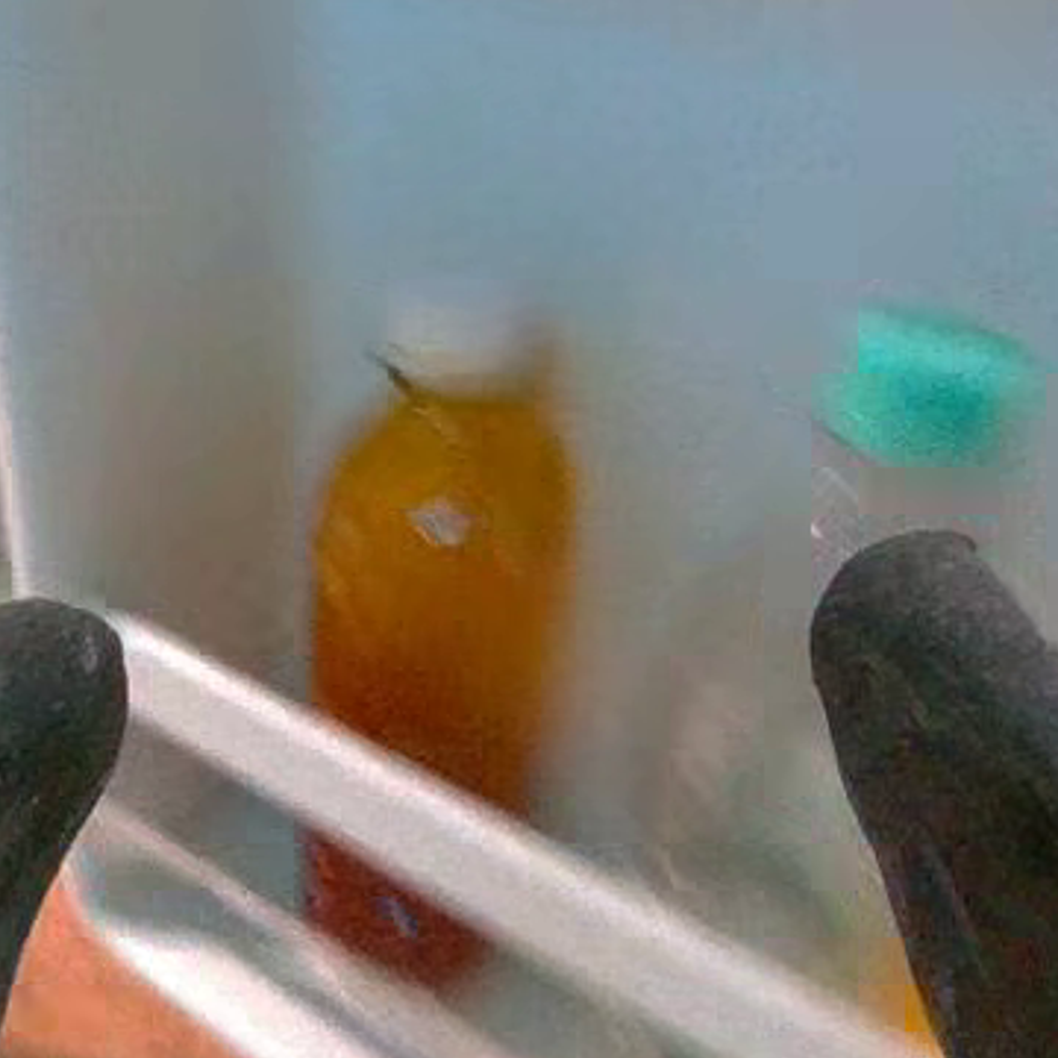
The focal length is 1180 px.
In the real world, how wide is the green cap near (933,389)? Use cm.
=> 2.4 cm
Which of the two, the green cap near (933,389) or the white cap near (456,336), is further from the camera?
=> the white cap
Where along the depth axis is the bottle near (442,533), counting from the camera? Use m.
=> 0.247 m
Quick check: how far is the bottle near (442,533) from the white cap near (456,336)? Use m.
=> 0.041 m
